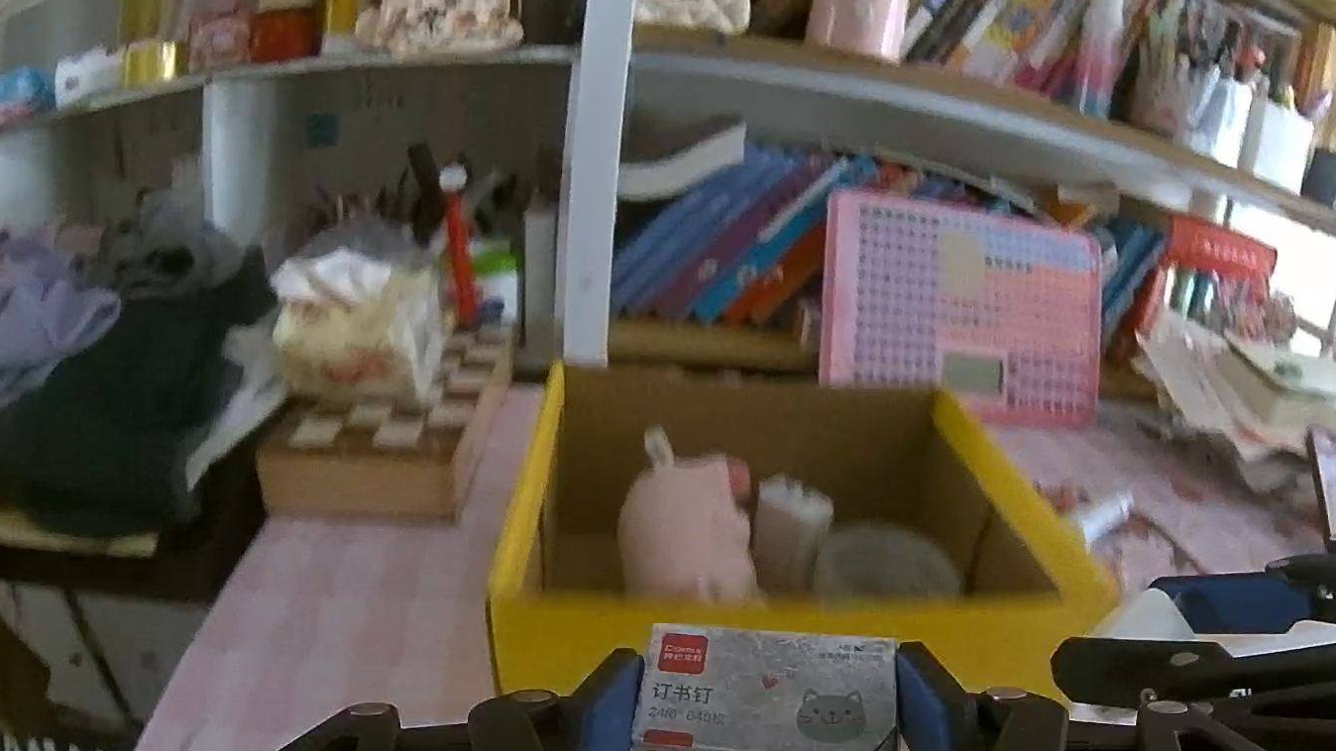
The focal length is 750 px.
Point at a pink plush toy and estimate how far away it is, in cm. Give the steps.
Location: (680, 525)
Edges: (619, 515), (746, 515)
Size in the image = 746 - 619 = 127 px
Physical size ≈ 6.6 cm
Depth = focal length × physical size / size in the image = 750 × 6.6 / 127 = 39.0 cm
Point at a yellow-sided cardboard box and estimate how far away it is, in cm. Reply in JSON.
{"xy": [911, 458], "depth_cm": 46.4}
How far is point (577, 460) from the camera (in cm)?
43.0
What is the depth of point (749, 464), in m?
0.45
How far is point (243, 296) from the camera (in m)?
0.48
